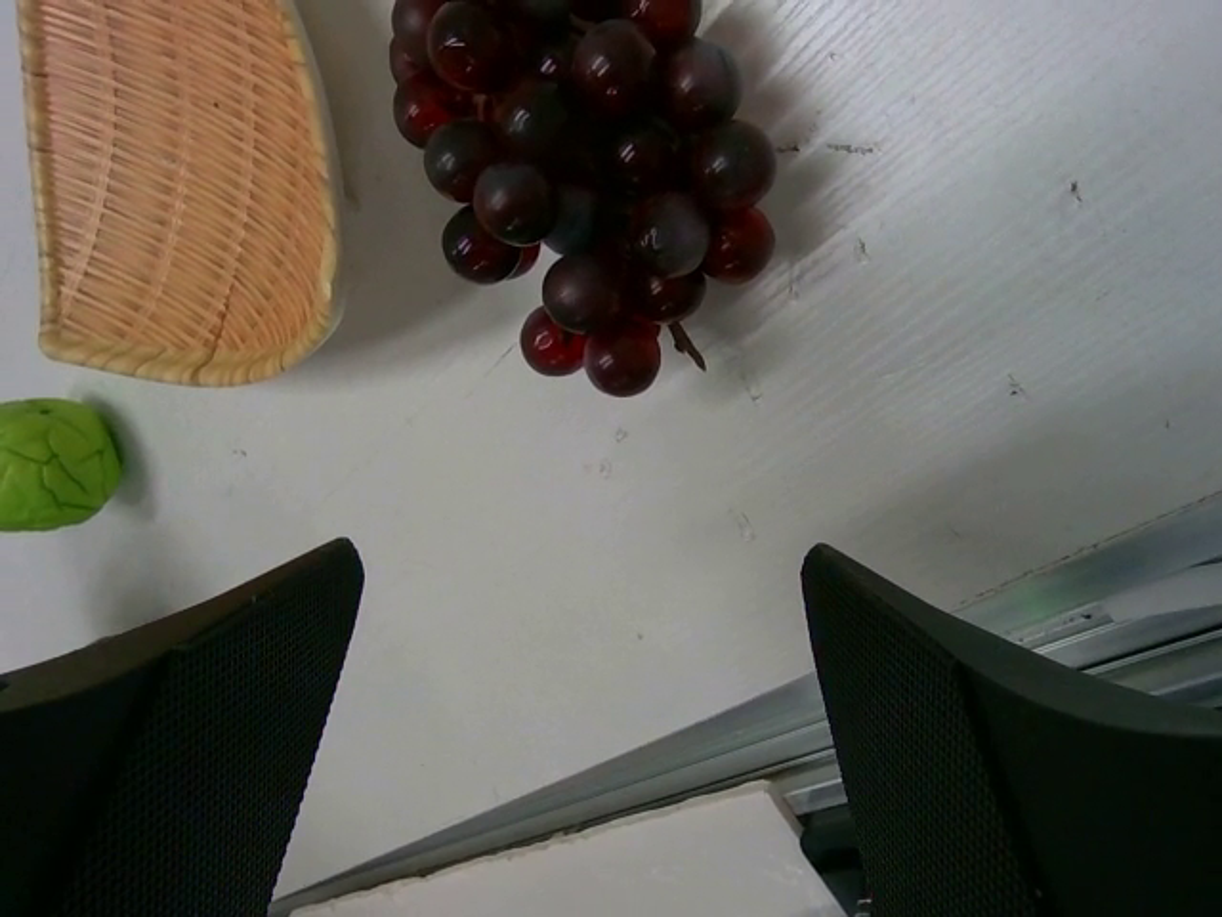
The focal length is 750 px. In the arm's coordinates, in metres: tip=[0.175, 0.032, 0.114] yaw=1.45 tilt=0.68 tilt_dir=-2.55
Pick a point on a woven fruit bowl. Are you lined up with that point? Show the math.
Woven fruit bowl: at (184, 144)
Where the gripper would land if it went straight down: (751, 411)
Gap right in the image ≈ -0.245 m
Gap up in the image ≈ 0.079 m
Image right, in the arm's axes = (cos(yaw), sin(yaw)) = (cos(1.45), sin(1.45)) = (0.121, 0.993)
Image up, in the arm's axes = (-sin(yaw), cos(yaw)) = (-0.993, 0.121)
Move = gap right · image right + gap up · image up = -0.245 · (0.121, 0.993) + 0.079 · (-0.993, 0.121) = (-0.108, -0.234) m
New position = tip + move = (0.175, 0.032) + (-0.108, -0.234) = (0.067, -0.202) m
Length of the move = √((-0.108)² + (-0.234)²) = 0.258 m
Lined up (within 0.02 m)? 0.258 ≥ 0.02, so no
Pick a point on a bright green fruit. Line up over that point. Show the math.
Bright green fruit: at (62, 469)
Where the gripper would land if it went straight down: (751, 411)
Gap right in the image ≈ -0.346 m
Gap up in the image ≈ -0.073 m
Image right, in the arm's axes = (cos(yaw), sin(yaw)) = (cos(1.45), sin(1.45)) = (0.121, 0.993)
Image up, in the arm's axes = (-sin(yaw), cos(yaw)) = (-0.993, 0.121)
Move = gap right · image right + gap up · image up = -0.346 · (0.121, 0.993) + (-0.073) · (-0.993, 0.121) = (0.031, -0.352) m
New position = tip + move = (0.175, 0.032) + (0.031, -0.352) = (0.206, -0.320) m
Length of the move = √(0.031² + (-0.352)²) = 0.353 m
Lined up before moving (within 0.02 m)? 0.353 ≥ 0.02, so no
